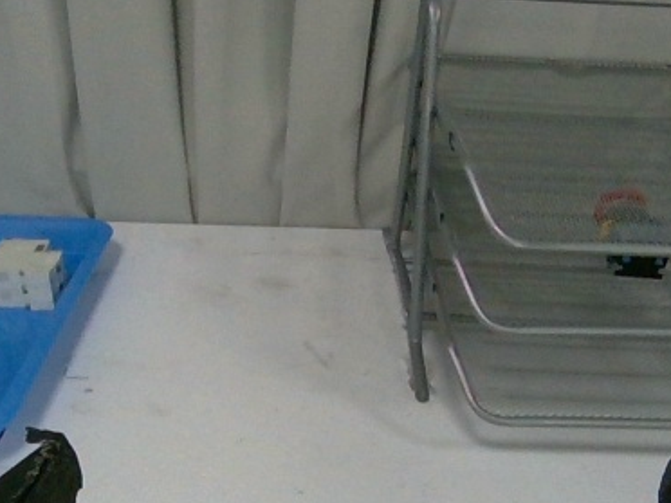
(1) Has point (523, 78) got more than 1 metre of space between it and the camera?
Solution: no
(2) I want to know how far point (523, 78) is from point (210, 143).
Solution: 0.299 metres
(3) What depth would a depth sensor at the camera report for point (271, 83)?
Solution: 0.689 metres
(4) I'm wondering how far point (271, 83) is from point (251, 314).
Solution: 0.224 metres
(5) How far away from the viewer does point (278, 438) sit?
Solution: 0.481 metres
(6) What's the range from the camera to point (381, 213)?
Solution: 0.750 metres
